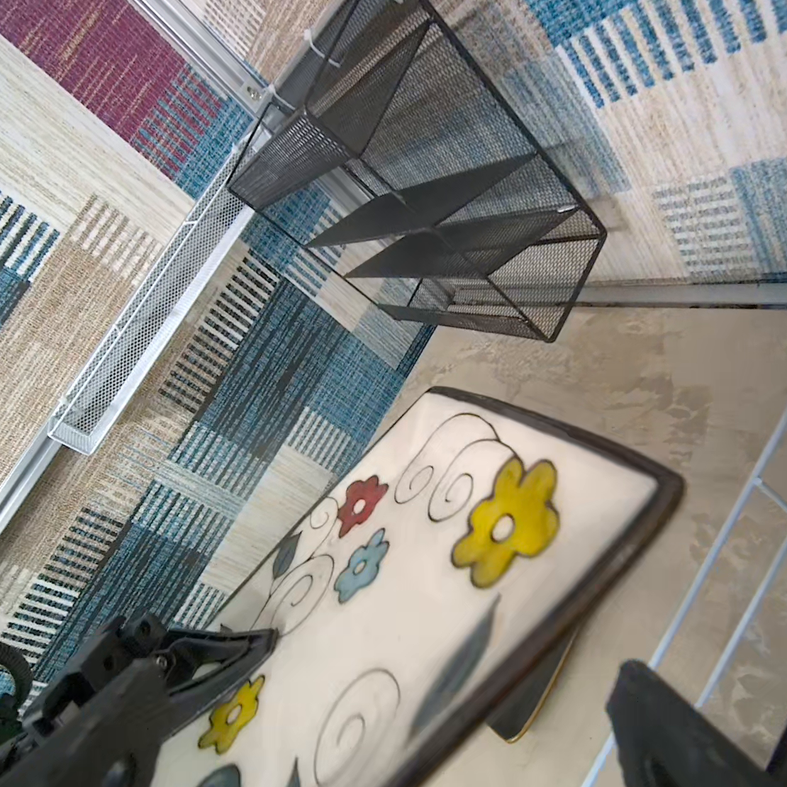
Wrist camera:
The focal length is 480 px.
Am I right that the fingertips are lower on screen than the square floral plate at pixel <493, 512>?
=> Yes.
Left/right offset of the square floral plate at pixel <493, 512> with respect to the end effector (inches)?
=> About 1.4 in right.
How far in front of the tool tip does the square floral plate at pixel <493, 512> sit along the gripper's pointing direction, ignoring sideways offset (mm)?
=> 74 mm ahead.
